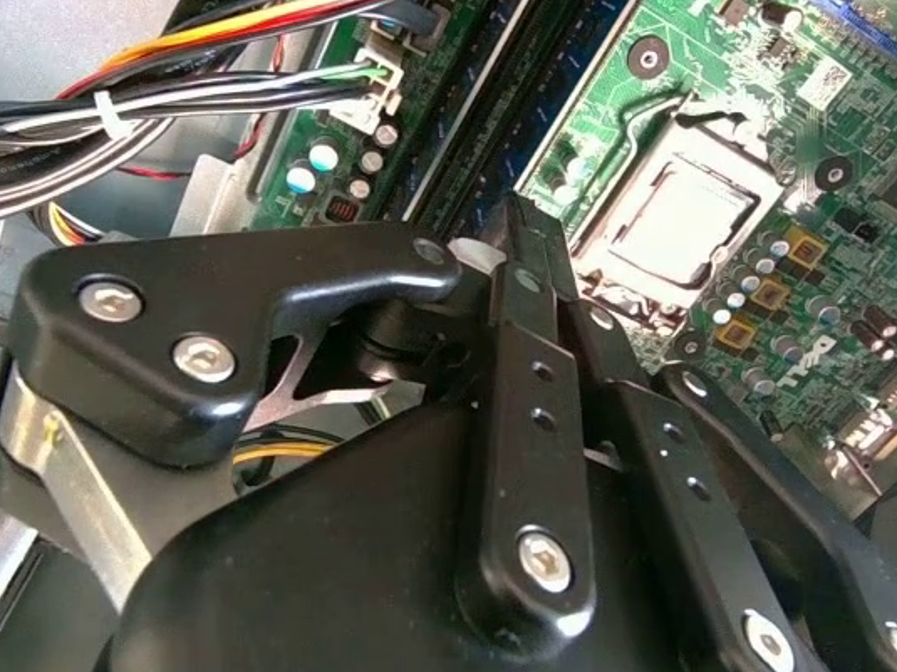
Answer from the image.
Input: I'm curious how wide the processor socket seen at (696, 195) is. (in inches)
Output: 2.2 inches
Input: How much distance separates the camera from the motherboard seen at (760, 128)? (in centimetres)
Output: About 19.8 centimetres.
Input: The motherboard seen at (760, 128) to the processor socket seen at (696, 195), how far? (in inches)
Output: Just about 1.1 inches.
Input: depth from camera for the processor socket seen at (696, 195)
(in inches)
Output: Around 8.0 inches.
